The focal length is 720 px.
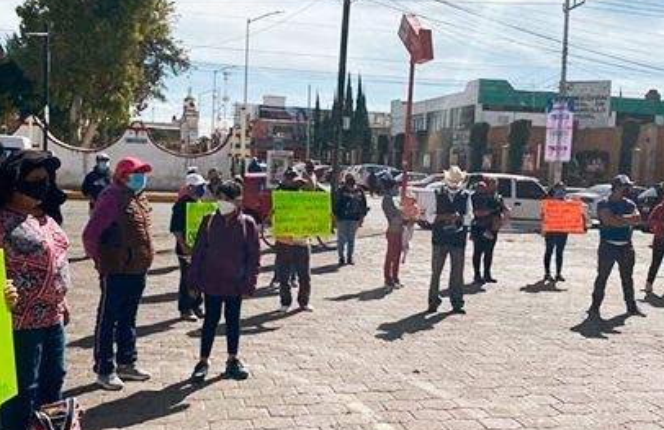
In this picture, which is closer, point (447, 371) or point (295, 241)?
point (447, 371)

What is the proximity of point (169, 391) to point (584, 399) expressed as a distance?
3528 millimetres

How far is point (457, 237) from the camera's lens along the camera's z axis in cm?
957

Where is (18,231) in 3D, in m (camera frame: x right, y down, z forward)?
(-1.75, 0.09, 4.11)

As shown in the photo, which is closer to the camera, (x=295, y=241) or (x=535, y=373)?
(x=535, y=373)

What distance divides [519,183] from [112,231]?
19.3 metres

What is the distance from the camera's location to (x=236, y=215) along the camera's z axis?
631 cm

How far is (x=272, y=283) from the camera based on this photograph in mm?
11141

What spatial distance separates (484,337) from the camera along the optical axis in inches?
328

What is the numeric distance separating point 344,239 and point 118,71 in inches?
874

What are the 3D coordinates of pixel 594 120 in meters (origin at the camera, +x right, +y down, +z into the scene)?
(21.66, -7.82, 58.96)

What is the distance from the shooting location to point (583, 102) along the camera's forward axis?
5959 centimetres

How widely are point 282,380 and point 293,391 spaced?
0.32 meters

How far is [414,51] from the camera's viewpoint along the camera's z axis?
1538 centimetres

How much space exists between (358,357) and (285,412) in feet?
5.88

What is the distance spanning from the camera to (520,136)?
51.1 metres

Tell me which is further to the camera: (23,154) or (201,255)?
(201,255)

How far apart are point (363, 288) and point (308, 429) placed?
617cm

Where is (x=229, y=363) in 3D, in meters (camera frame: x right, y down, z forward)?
(-0.91, 1.33, 6.49)

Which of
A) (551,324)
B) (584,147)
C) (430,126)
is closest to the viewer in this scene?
(551,324)

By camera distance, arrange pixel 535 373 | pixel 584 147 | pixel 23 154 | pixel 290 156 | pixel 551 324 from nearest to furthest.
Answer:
pixel 23 154
pixel 535 373
pixel 551 324
pixel 290 156
pixel 584 147

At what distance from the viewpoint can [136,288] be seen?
6.03 meters

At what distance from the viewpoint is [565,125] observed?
31.9 m
